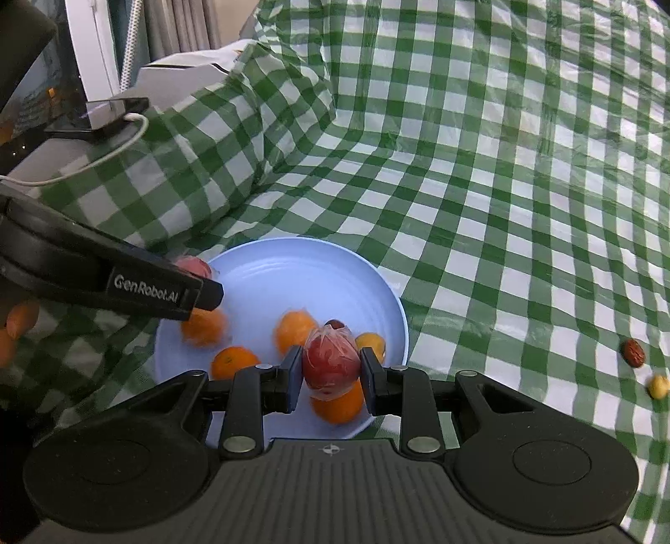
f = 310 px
the camera and the cloth-covered desk at pixel column 482, row 188 less than 10 inches apart? Yes or no? No
camera to the surface at column 503, row 148 distance pls
(Unit: inches) 15.3 inches
Assess if the surface at column 312, row 146 is at a larger distance from the camera than the surface at column 149, row 243. Yes or no? Yes
If I drew a straight line from the cloth-covered desk at pixel column 482, row 188 to the surface at column 550, row 166, how long would it be, in inches? 5.2 inches
Quick one: depth of the surface at column 580, row 275, in inches? 11.0 inches
